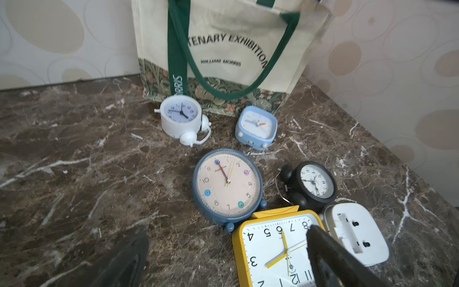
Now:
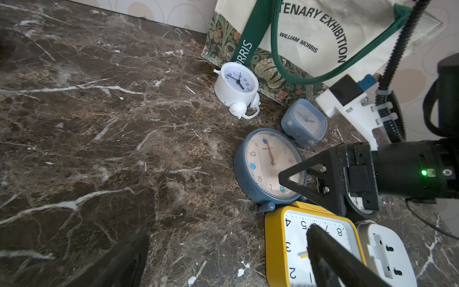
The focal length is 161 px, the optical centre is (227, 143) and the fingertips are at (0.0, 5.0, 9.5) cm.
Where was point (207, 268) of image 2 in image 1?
out of view
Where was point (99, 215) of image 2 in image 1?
out of view
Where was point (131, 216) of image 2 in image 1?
out of view
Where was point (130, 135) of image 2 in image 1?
[79, 206]
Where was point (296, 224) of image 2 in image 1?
[259, 235]
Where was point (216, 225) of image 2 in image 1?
[183, 264]
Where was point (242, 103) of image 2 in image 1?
[190, 131]
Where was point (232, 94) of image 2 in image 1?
[177, 127]
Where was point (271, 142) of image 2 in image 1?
[224, 160]
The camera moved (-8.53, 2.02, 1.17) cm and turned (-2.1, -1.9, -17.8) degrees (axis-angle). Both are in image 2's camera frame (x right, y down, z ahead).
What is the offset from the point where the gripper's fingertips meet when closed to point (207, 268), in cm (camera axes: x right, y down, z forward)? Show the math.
Same point in image 1: out of view, so can't triangulate
Estimated depth: about 19.8 cm
Right of the camera: about -2.4 cm
Down from the camera: about 14.5 cm
Offset = (right, down, depth) - fingertips = (-2.4, 14.5, 19.8) - (0.0, 5.0, 9.5) = (-2.4, 9.5, 10.3) cm
Between the fingers? no
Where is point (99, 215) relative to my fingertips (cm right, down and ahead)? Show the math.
Same point in image 1: out of view, so can't triangulate
Estimated depth: about 18.5 cm
Right of the camera: about -14.8 cm
Down from the camera: about 7.8 cm
Offset = (right, down, depth) - fingertips = (-14.8, 7.8, 18.5) - (0.0, 5.0, 9.5) = (-14.8, 2.8, 9.0) cm
Between the fingers? no
